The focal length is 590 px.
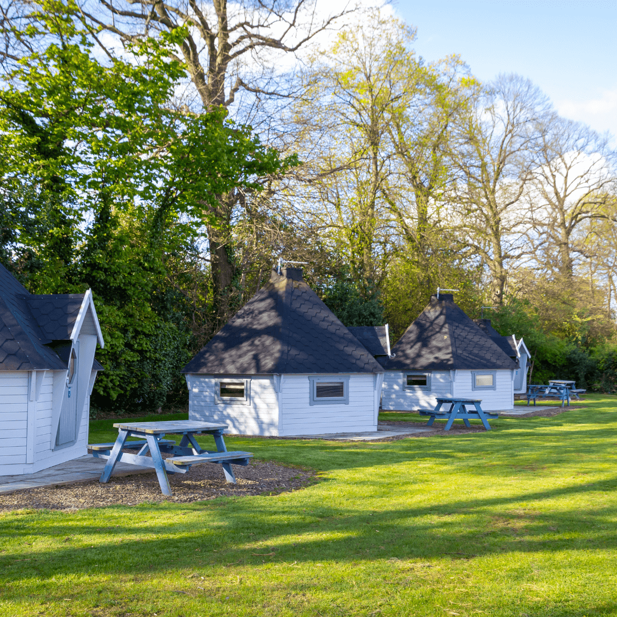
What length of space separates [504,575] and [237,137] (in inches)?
711

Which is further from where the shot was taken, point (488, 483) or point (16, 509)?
point (488, 483)

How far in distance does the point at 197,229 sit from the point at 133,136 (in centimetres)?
624

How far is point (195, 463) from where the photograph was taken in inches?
371

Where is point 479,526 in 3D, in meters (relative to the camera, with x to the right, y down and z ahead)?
(1.95, 2.49, 6.72)

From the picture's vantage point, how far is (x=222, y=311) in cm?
2522

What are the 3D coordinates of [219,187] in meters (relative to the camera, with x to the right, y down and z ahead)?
(-3.05, -4.12, 20.03)

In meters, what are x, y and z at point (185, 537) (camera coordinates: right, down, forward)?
(-1.28, 2.39, 6.12)

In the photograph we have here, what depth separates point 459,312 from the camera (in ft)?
90.4

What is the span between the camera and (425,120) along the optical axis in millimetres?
34656

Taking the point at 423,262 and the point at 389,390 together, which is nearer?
the point at 389,390

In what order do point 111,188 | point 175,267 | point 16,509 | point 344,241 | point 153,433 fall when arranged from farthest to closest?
point 344,241, point 175,267, point 111,188, point 153,433, point 16,509

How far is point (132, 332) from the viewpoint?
21.2 metres

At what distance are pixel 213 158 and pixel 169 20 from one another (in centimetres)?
727

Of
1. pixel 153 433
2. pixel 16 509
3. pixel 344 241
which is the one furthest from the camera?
pixel 344 241

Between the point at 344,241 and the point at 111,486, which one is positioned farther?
the point at 344,241

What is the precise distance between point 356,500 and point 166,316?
1678 cm

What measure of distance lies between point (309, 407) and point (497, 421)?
7.82 metres

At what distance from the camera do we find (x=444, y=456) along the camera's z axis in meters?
12.6

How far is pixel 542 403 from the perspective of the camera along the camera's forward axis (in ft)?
104

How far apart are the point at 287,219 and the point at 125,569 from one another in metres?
19.5

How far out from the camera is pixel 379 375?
18.3 m

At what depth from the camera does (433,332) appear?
86.9 ft
